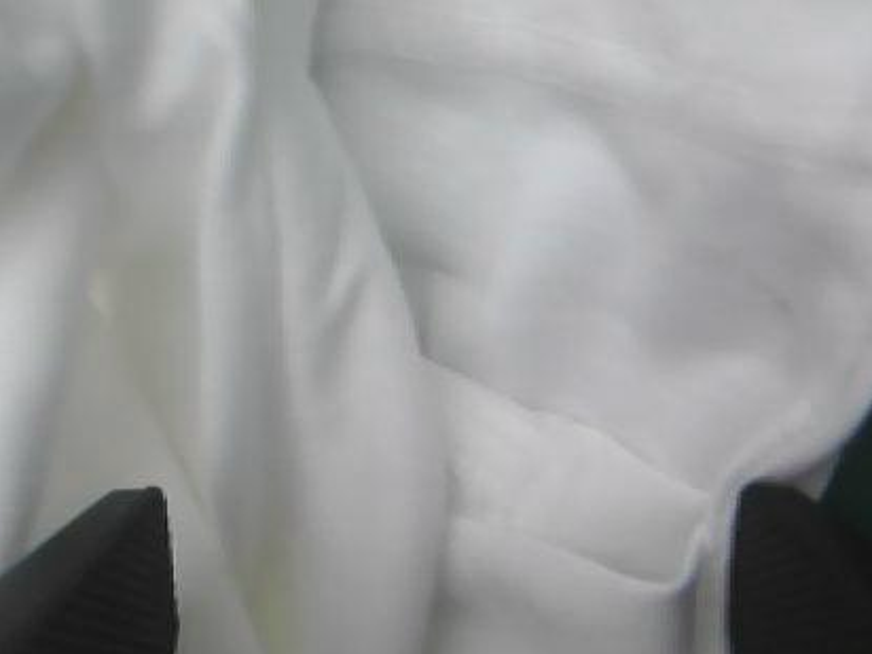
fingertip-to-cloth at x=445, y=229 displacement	left 0 millimetres, then up 30 millimetres, then forward 35 millimetres
